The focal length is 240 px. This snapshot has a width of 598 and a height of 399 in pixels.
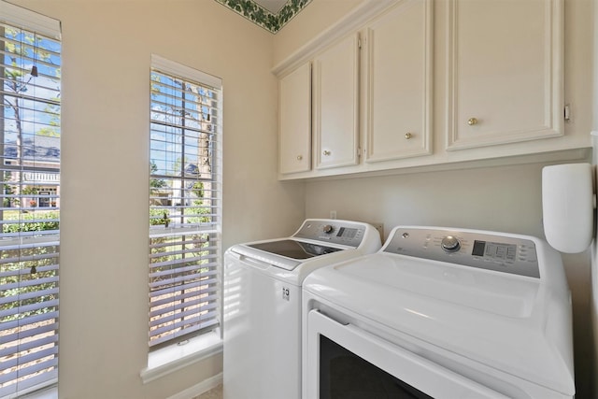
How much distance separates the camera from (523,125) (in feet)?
2.80

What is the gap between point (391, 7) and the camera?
3.99 ft

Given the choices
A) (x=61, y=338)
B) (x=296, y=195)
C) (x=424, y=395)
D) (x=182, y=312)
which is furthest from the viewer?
(x=296, y=195)

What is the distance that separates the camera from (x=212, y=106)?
1.67m

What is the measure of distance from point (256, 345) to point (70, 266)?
97 cm

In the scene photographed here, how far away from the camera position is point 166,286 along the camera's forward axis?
1462 mm

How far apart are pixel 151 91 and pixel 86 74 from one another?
0.29m

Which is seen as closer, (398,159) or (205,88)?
(398,159)

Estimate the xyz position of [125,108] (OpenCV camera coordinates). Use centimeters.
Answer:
(-94, -49, 131)

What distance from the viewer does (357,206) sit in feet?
5.74

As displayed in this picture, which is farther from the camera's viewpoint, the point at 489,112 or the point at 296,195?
the point at 296,195

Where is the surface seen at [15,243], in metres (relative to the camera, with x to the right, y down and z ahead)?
(-1.25, 0.19, 1.06)

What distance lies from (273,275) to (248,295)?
25cm

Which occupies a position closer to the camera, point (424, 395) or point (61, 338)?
point (424, 395)

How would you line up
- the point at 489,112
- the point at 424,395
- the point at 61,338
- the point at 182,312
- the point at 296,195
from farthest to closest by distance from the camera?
the point at 296,195, the point at 182,312, the point at 61,338, the point at 489,112, the point at 424,395

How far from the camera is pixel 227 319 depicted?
4.53 ft

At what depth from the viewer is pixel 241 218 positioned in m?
1.76

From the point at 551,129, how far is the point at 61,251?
204cm

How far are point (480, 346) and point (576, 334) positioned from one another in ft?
3.03

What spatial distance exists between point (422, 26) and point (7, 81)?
73.4 inches

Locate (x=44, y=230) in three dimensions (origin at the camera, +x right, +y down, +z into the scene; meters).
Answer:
(-1.19, 0.14, 1.13)

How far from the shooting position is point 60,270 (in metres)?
1.13

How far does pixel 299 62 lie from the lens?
1736mm
